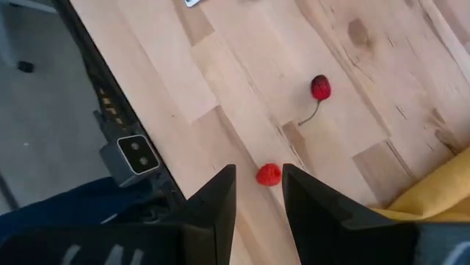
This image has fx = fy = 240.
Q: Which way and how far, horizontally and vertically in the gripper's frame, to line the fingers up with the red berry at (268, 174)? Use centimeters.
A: The gripper should go 2.0 centimeters to the right and 6.7 centimeters down.
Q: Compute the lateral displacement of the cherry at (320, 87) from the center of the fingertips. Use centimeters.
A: Just about 6.7 centimeters to the right.
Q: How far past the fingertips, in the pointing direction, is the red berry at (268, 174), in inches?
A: Something like 4.5 inches.
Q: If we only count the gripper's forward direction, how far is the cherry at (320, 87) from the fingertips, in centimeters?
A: Approx. 13.2 centimeters.
